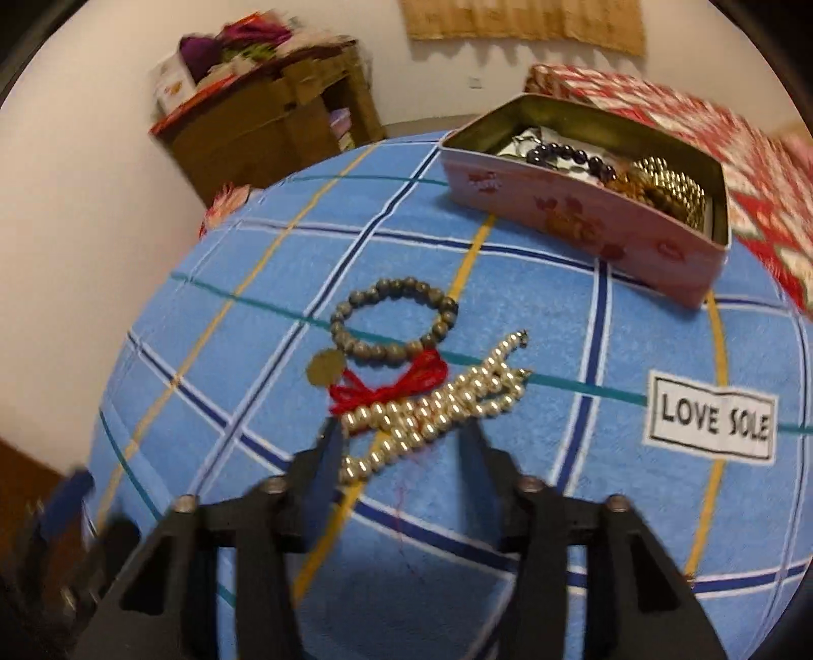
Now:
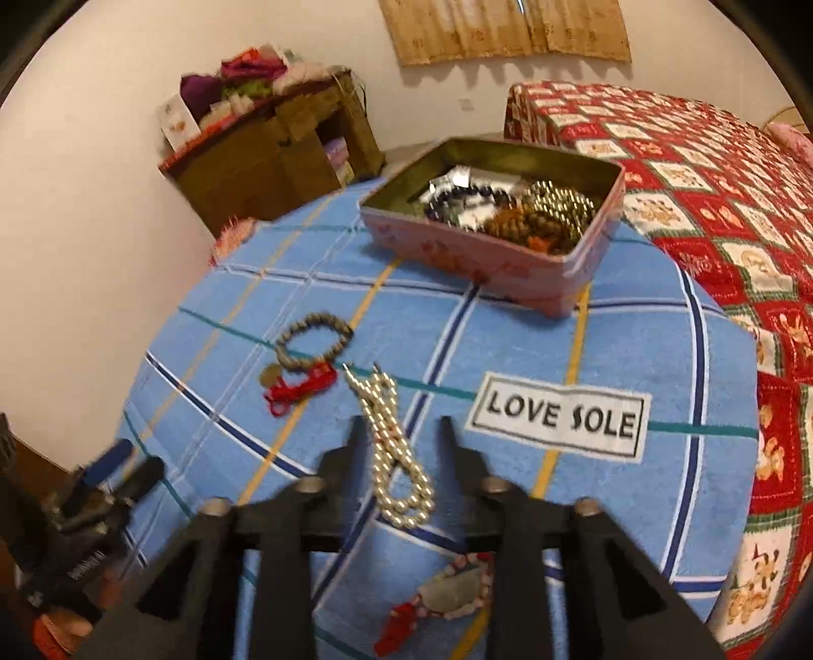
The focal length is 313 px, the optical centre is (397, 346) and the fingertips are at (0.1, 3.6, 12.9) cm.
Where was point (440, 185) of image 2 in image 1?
[525, 142]
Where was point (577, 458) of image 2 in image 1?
[736, 466]
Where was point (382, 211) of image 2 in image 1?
[479, 154]
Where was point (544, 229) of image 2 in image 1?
[672, 209]
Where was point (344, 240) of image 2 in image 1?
[406, 192]
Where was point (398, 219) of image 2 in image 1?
[508, 164]
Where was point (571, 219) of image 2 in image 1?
[690, 204]
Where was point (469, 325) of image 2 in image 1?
[614, 310]
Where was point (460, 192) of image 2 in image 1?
[555, 151]
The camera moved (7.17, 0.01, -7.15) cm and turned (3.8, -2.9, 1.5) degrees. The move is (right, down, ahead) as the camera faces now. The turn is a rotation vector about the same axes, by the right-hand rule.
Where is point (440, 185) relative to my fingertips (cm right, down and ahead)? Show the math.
Same point in image 1: (525, 142)
Lens distortion: too large to triangulate
Depth by eye: about 29.2 cm
Right of the camera: about 4.5 cm
Down from the camera: about -16.8 cm
From the fingertips = (right, down, depth) - fingertips = (4.5, -16.8, 29.2) - (0.1, 3.6, 12.9) = (4.4, -20.4, 16.3) cm
Between the fingers? no
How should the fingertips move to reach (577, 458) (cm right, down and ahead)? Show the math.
Same point in image 1: (736, 466)
Lens distortion: too large to triangulate
Depth by eye: about 12.6 cm
Right of the camera: about 8.7 cm
Down from the camera: about 5.5 cm
From the fingertips = (right, down, depth) - fingertips = (8.7, 5.5, 12.6) - (0.1, 3.6, 12.9) = (8.6, 1.9, -0.3) cm
Between the fingers? no
